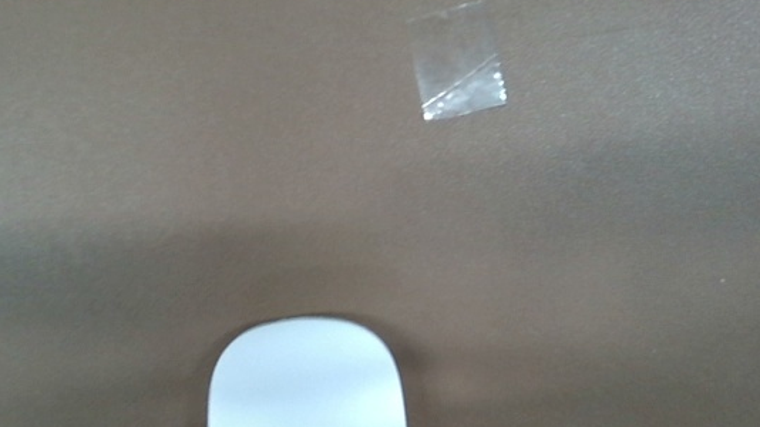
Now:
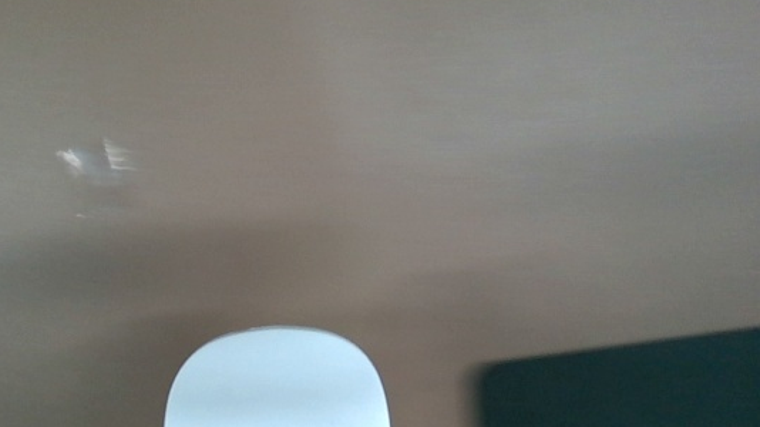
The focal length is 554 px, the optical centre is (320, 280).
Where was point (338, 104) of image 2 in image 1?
out of view
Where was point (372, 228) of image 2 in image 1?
out of view
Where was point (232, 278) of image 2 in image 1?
[615, 226]
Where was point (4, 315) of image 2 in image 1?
[268, 272]
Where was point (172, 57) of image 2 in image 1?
out of view
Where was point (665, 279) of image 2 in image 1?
out of view
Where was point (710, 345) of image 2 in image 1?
out of view
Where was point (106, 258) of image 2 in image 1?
[430, 190]
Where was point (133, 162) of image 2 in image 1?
[488, 45]
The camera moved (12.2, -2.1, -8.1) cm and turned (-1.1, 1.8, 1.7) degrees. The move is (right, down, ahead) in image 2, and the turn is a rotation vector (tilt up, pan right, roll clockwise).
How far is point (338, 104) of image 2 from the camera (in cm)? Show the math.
Match in image 1: out of view, so can't triangulate
Depth ≈ 23.5 cm
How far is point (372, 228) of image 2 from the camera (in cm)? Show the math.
Match in image 1: out of view, so can't triangulate
Depth ≈ 24.4 cm
